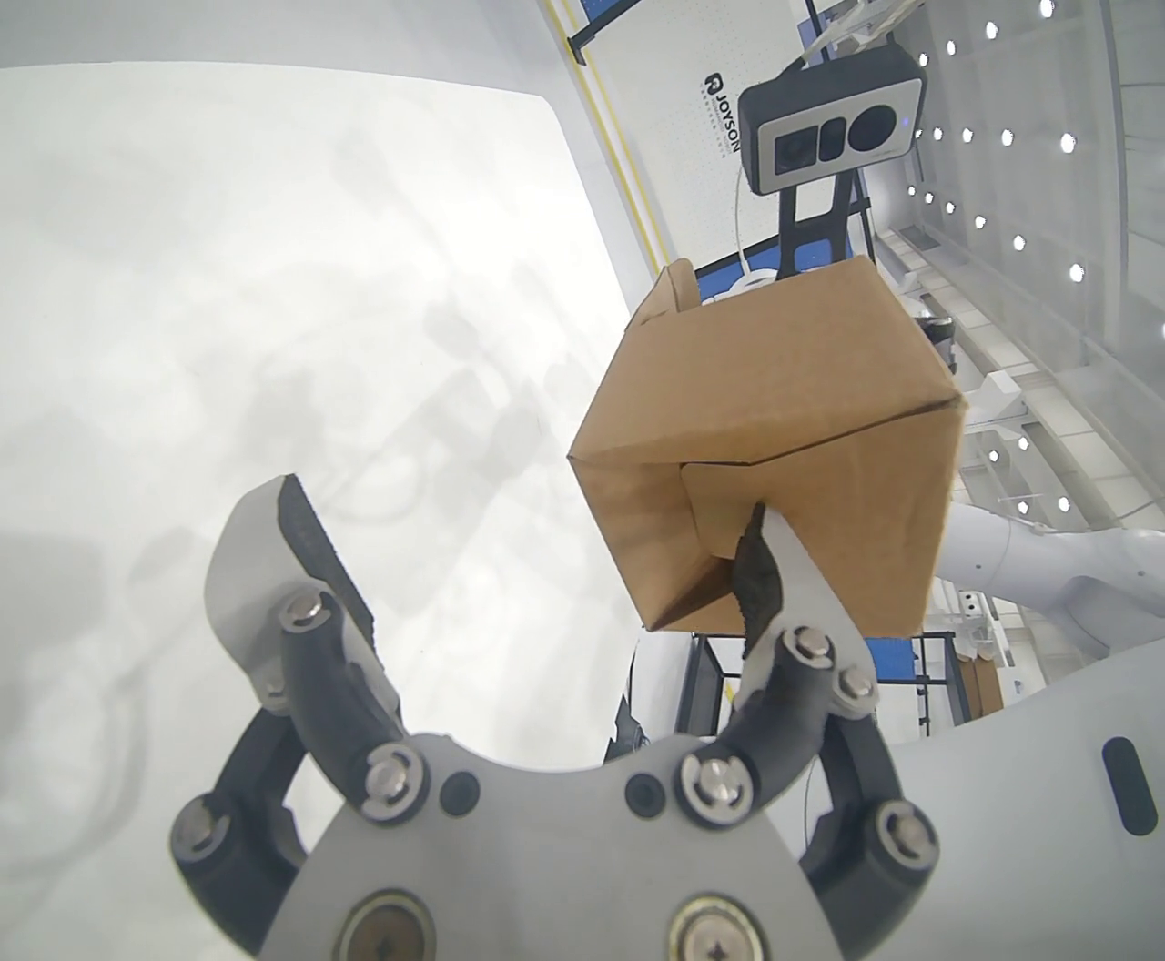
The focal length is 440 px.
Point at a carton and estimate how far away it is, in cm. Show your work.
Position in the image: (774, 400)
Endpoints: (574, 439), (958, 449)
Span in pixels = √((958 − 574)² + (449 − 439)²) = 384 px
Real span ≈ 8.4 cm
Depth = focal length × real span ÷ span in pixels = 440 × 8.4 ÷ 384 = 9.6 cm
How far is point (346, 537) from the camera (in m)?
0.24
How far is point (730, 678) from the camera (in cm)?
239.7
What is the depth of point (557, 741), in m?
0.37
